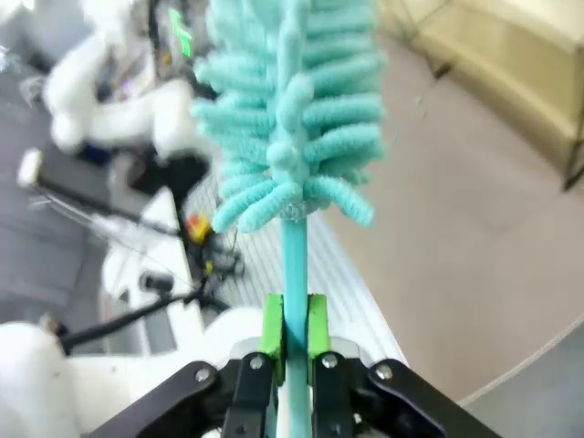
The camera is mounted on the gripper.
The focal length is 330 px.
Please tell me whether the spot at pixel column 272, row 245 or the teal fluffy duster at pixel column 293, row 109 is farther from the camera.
spot at pixel column 272, row 245
